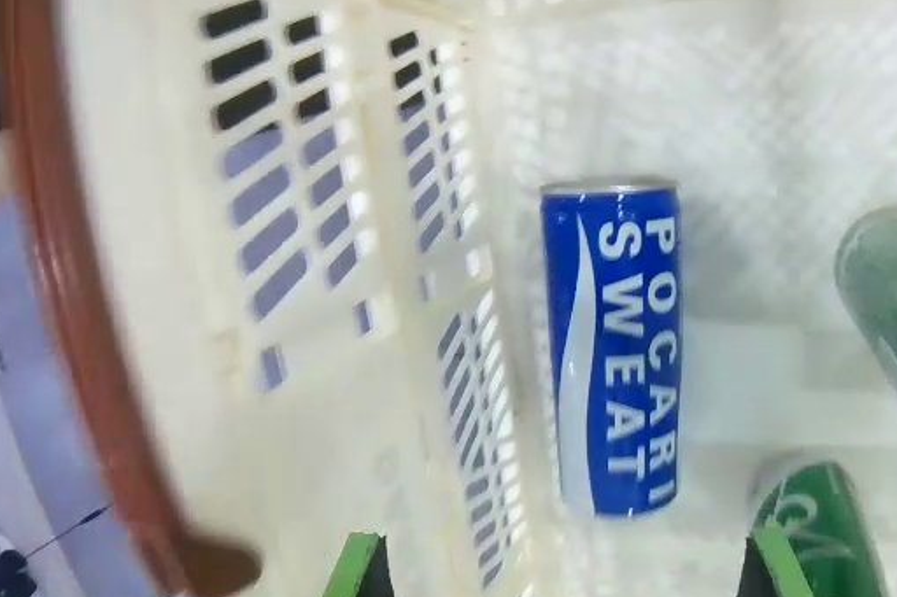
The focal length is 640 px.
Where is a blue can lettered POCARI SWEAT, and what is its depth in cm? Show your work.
Pixel: (614, 345)
Edges: (551, 354), (680, 346)
Size in the image = sqrt((680 - 551)^2 + (354 - 346)^2) = 129 px
Physical size ≈ 4.5 cm
Distance = focal length * physical size / size in the image = 640 * 4.5 / 129 = 22.3 cm
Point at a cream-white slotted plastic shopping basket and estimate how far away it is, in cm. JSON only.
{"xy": [310, 196], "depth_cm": 15.7}
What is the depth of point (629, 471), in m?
0.222
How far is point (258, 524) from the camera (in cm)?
13.4
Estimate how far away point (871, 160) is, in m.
0.213
